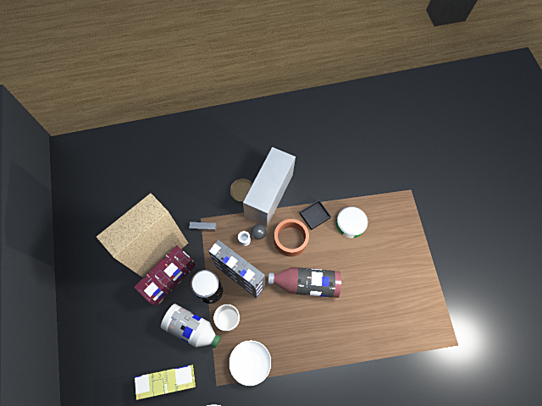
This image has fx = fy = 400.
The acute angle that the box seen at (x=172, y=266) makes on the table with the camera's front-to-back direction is 39 degrees.
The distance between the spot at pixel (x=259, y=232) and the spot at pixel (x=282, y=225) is 6.5 centimeters.
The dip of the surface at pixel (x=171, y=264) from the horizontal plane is 0 degrees.
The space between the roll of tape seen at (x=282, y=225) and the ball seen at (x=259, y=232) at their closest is 2.3 centimeters.
